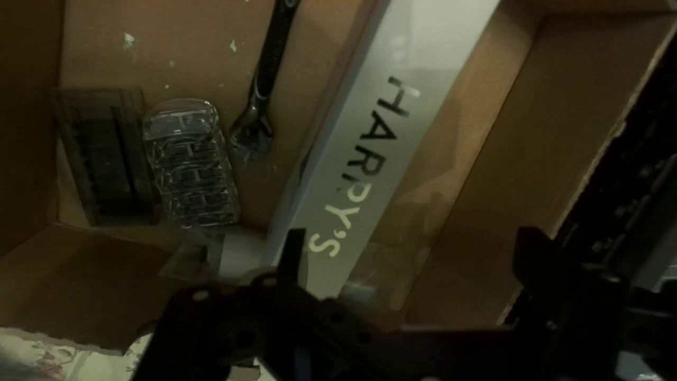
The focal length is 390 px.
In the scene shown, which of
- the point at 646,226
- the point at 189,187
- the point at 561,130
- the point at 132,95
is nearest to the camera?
the point at 646,226

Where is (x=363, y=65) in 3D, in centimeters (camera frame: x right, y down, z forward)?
(0.8, -4.6, 14.0)

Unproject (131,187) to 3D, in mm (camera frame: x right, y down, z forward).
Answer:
(-138, -4, 257)

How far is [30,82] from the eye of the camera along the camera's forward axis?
8.57 inches

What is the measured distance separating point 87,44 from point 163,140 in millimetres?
70

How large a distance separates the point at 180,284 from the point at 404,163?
7.39 inches

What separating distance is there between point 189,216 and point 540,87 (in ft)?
0.795

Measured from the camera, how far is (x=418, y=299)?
304 mm

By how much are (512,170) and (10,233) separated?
309mm

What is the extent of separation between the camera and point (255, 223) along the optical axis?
0.954 feet

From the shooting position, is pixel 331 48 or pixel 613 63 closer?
pixel 613 63

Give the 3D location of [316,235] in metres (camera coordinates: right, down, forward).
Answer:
(-0.011, 0.018, 0.168)

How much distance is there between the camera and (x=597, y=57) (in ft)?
0.633

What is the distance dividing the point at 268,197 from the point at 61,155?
0.141 meters

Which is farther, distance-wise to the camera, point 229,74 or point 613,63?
point 229,74

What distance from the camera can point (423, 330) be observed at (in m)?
0.098

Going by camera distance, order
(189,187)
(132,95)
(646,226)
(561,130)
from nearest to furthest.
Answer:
(646,226) → (561,130) → (132,95) → (189,187)

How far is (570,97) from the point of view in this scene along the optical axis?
8.07 inches

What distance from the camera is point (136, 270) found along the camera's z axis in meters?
0.267

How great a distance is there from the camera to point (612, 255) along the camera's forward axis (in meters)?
0.172

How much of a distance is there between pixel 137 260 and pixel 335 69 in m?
0.191

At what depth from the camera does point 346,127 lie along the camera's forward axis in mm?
150

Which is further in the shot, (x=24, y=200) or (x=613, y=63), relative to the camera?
(x=24, y=200)
